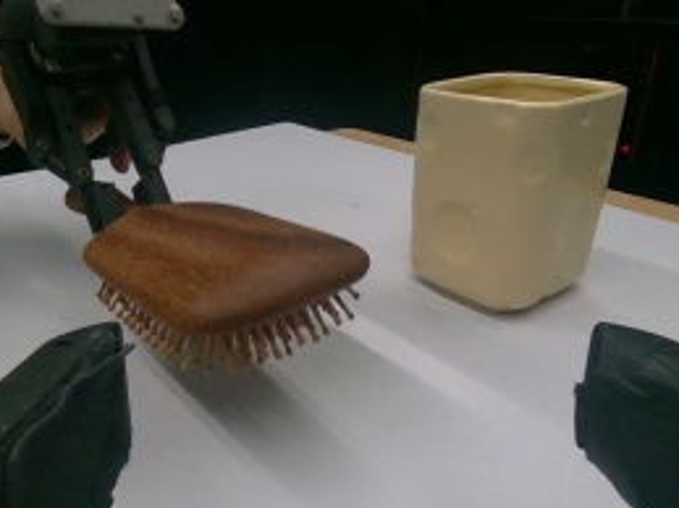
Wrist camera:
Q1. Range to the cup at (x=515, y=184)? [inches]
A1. about 10.5 in

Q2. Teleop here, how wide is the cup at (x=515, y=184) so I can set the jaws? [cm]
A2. about 9.7 cm

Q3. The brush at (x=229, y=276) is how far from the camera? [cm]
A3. about 20.5 cm

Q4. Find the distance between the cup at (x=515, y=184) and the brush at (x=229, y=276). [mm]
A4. about 147 mm

